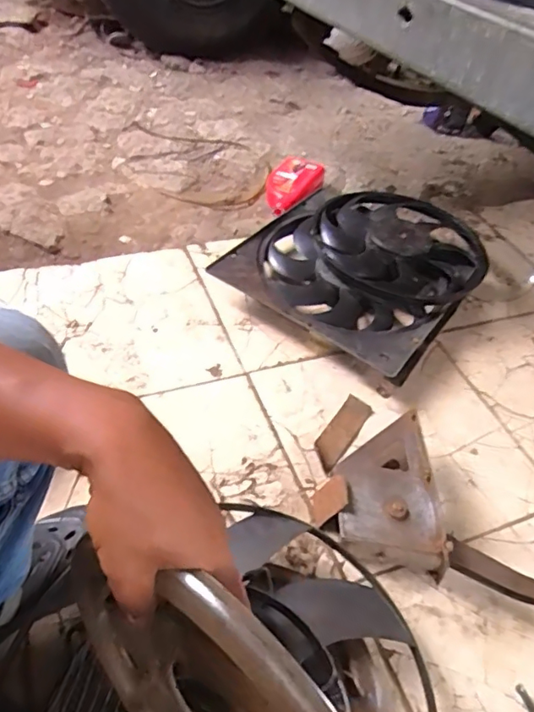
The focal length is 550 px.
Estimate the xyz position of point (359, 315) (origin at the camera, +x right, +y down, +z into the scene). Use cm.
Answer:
(18.8, -8.1, 111.0)

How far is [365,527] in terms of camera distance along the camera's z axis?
0.743 meters

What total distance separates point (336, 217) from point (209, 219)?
0.947ft

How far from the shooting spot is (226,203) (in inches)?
52.55

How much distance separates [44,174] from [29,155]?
89 mm

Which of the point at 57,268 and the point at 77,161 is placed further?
the point at 77,161

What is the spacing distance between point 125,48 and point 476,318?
4.533 feet

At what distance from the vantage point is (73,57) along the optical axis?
1.719m

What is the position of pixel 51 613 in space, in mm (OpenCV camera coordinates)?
(-263, 314, 668)

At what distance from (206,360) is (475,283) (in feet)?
1.886

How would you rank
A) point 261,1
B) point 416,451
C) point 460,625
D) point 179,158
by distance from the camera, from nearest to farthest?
point 460,625 < point 416,451 < point 179,158 < point 261,1

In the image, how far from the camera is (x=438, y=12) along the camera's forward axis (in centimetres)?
67.9

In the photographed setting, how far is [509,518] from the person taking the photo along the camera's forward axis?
83.9cm

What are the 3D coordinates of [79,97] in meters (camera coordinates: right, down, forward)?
(-0.516, -0.709, 1.503)

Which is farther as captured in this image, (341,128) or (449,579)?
(341,128)

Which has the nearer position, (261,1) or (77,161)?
(77,161)

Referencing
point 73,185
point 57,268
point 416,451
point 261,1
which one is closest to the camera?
point 416,451

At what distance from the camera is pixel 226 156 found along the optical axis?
4.755 ft

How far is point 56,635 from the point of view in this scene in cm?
65.8

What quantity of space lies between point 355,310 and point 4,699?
2.696ft

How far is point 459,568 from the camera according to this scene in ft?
2.381

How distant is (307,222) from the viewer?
121.0cm

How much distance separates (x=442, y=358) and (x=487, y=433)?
180 mm
